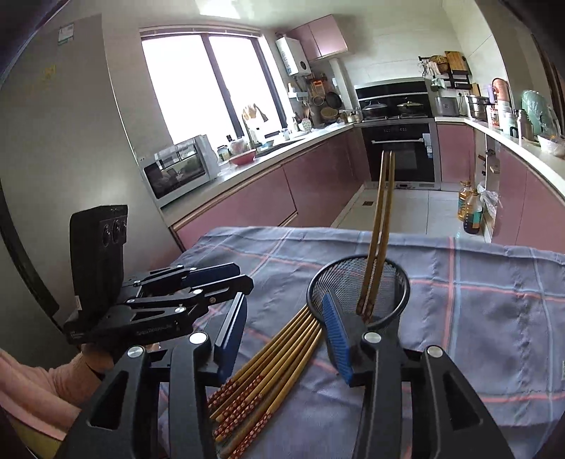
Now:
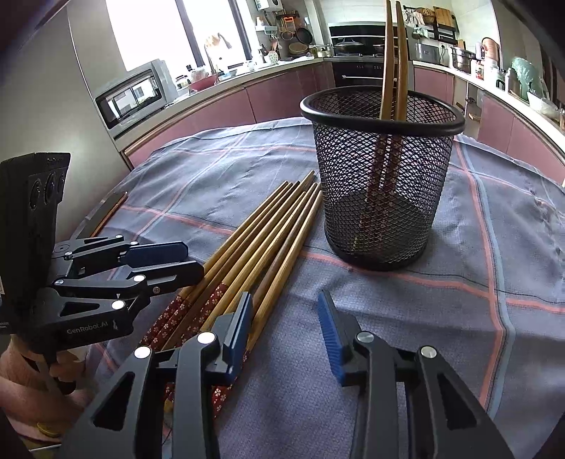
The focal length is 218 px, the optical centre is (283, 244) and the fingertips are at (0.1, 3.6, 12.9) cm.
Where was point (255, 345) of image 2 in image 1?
[275, 412]
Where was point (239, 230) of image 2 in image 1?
[273, 339]
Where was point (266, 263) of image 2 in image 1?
[288, 365]
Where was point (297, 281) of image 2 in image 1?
[305, 377]
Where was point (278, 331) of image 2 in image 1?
[290, 406]
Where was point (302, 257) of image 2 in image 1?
[310, 362]
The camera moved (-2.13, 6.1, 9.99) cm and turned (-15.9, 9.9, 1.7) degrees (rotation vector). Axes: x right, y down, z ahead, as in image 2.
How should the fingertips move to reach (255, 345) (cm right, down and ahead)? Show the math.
Same point in image 1: (275, 412)
Lens distortion: too large to triangulate
Estimated depth: about 12.0 cm
Right of the camera: about -1.7 cm
Down from the camera: about 6.0 cm
Offset = (right, down, depth) - fingertips = (-1.7, 6.0, 12.0) - (0.1, 3.6, 12.9) = (-1.8, 2.4, -0.9) cm
Between the fingers? no
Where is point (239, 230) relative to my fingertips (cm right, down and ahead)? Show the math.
Same point in image 1: (273, 339)
Lens distortion: too large to triangulate
Estimated depth: about 18.1 cm
Right of the camera: about -3.8 cm
Down from the camera: about -1.2 cm
Offset = (right, down, depth) - fingertips = (-3.8, -1.2, 18.1) - (0.1, 3.6, 12.9) = (-3.9, -4.8, 5.2) cm
Between the fingers? no
